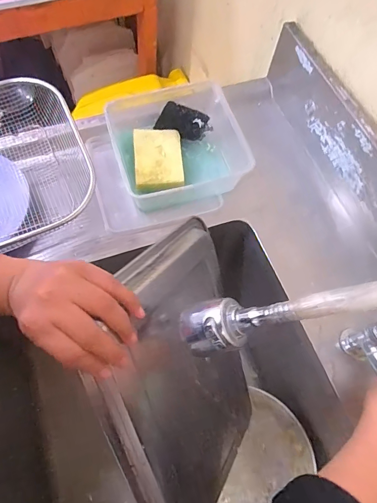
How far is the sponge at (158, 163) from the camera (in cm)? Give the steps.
Endpoints: (158, 130), (158, 190)
Actual span ≈ 9.8 cm
Apparent span = 190 - 130 = 60 px
Focal length ≈ 350 px
Distance from the camera = focal length · actual span / apparent span = 350 · 9.8 / 60 = 57.2 cm
